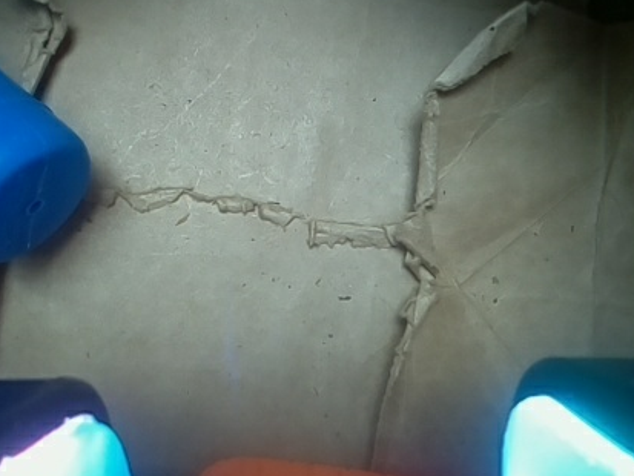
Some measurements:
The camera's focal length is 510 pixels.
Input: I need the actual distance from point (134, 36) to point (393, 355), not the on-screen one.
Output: 4.2 in
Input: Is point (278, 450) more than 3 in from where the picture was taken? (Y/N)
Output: Y
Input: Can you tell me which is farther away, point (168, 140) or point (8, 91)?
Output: point (168, 140)
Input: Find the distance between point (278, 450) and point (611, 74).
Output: 5.1 in
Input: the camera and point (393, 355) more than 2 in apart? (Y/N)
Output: Y
